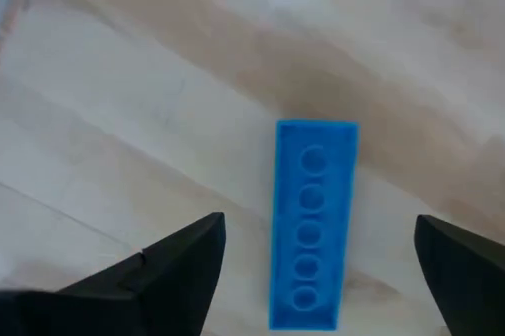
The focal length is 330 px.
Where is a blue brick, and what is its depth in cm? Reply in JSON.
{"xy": [312, 225], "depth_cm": 14.0}
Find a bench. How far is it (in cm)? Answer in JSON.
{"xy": [90, 140], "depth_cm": 13.8}
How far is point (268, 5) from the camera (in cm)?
12.8
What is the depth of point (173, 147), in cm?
14.1
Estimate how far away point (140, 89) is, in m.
0.134
